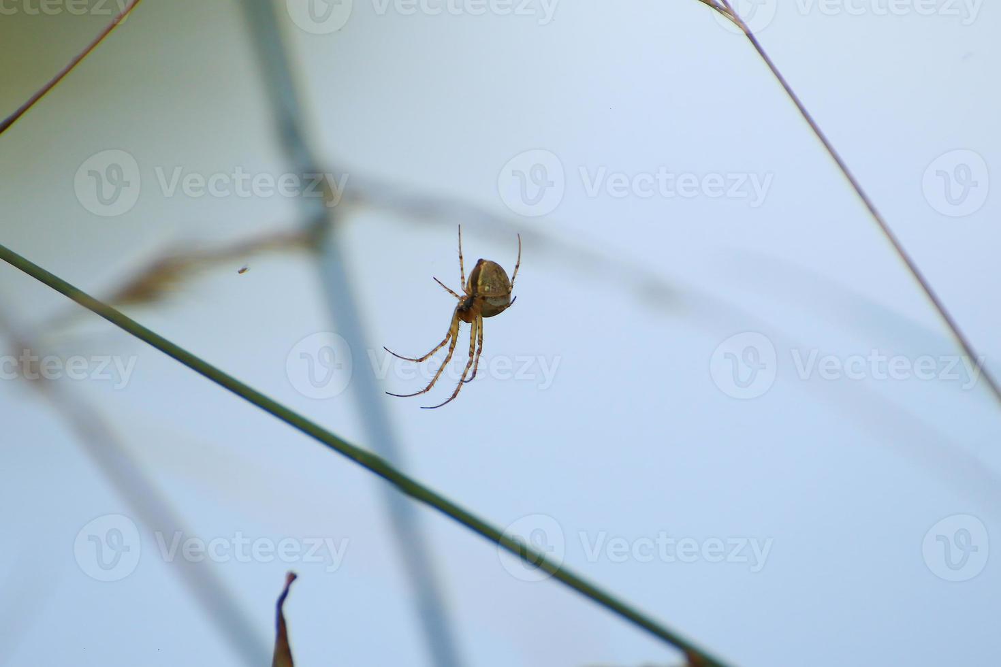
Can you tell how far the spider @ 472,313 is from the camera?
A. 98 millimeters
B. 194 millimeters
A

